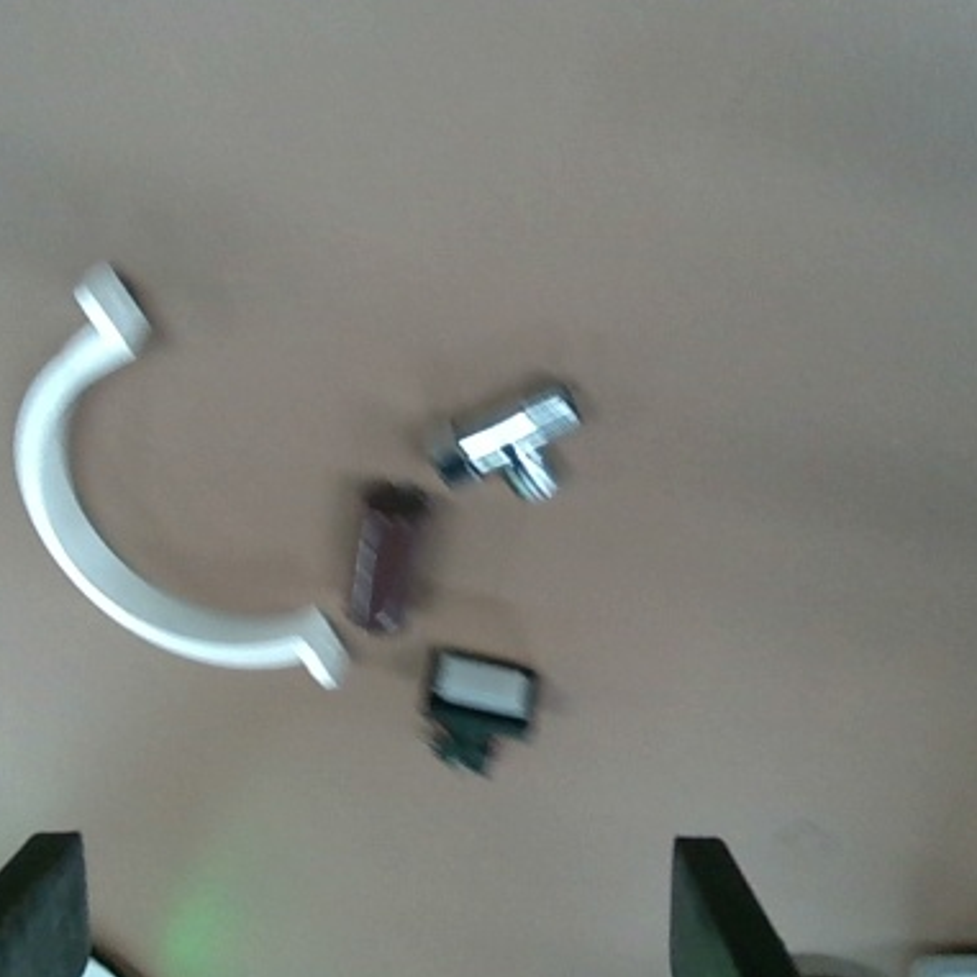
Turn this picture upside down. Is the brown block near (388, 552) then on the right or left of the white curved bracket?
left

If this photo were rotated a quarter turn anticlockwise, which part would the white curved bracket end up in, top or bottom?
bottom

